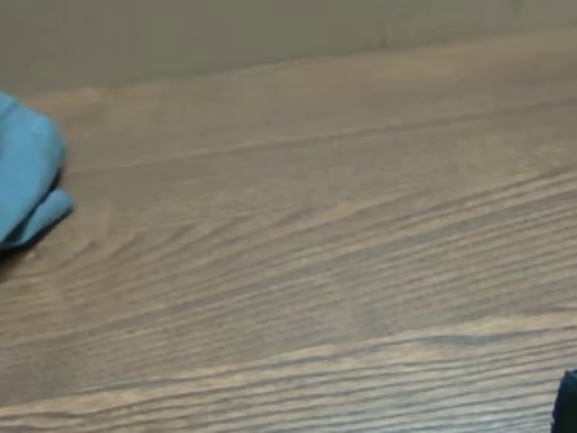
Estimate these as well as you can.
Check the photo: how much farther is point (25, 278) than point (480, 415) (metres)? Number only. 0.086
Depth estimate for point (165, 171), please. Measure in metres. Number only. 0.460
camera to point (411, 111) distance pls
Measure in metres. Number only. 0.515
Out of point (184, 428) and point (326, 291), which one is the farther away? point (326, 291)
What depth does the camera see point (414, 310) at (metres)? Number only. 0.336
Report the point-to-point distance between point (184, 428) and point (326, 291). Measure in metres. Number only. 0.110
